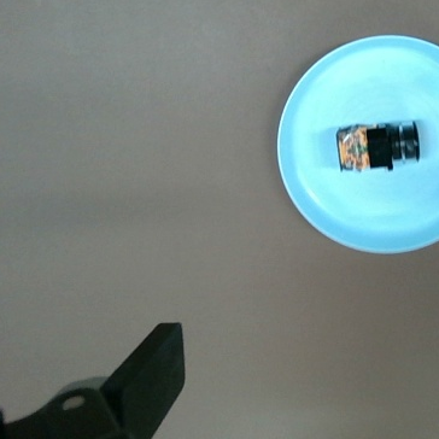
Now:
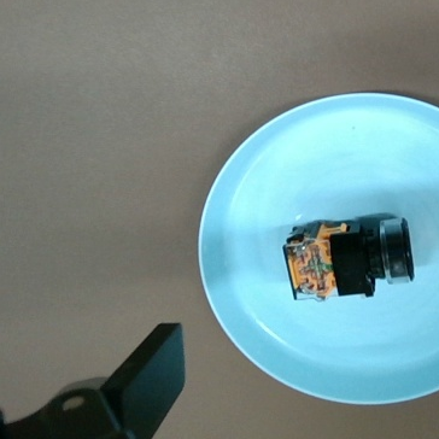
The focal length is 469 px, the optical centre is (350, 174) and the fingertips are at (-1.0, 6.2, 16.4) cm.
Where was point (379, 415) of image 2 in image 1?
[390, 265]
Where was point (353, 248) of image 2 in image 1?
[381, 136]
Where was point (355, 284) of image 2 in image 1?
[382, 159]
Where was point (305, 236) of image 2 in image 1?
[350, 129]
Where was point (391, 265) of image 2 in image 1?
[405, 149]
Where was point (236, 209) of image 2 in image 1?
[302, 115]
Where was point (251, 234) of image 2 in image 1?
[311, 133]
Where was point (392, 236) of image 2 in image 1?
[407, 131]
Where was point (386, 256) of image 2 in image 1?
[402, 143]
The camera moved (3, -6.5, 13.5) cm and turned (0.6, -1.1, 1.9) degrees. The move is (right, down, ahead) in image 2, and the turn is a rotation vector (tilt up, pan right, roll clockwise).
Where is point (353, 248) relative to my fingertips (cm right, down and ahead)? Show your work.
Match in image 1: (381, 136)
Lens distortion: small
Corrected for the turn = (381, 136) rotated by (-0.6, 1.1, -1.9) degrees = (389, 140)
Shift in y = 140 - 248 = -108 px
Pixels from centre = 140 - 174 = -34 px
Depth = (focal length * move down - pixels from centre * move ahead) / shift = (469 * (-6.5) - (-34) * 13.5) / (-108) = (-3048.5 - (-459)) / (-108) = -2589.5 / (-108) = 24.0 cm
Right of the camera = (x - centre x) * depth / focal length = (353 - 350) * 24.0 / 469 = 0.2 cm
Down from the camera = (y - centre y) * depth / focal length = (248 - 174) * 24.0 / 469 = 3.8 cm
From the fingertips = (right, down, depth) - fingertips = (0.2, 3.8, 24.0) - (-1.0, 6.2, 16.4) = (1.2, -2.4, 7.6) cm
If I closed now, would that point be between the fingertips? no
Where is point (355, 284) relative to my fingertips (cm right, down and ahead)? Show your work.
Match in image 1: (382, 159)
Lens distortion: small
Corrected for the turn = (382, 159) rotated by (-0.6, 1.1, -1.9) degrees = (391, 163)
Shift in y = 163 - 284 = -121 px
Pixels from centre = 163 - 174 = -11 px
Depth = (focal length * move down - pixels from centre * move ahead) / shift = (469 * (-6.5) - (-11) * 13.5) / (-121) = (-3048.5 - (-148.5)) / (-121) = -2900 / (-121) = 24.0 cm
Right of the camera = (x - centre x) * depth / focal length = (355 - 350) * 24.0 / 469 = 0.3 cm
Down from the camera = (y - centre y) * depth / focal length = (284 - 174) * 24.0 / 469 = 5.6 cm
From the fingertips = (right, down, depth) - fingertips = (0.3, 5.6, 24.0) - (-1.0, 6.2, 16.4) = (1.3, -0.6, 7.6) cm
If I closed now, would that point be between the fingertips? no
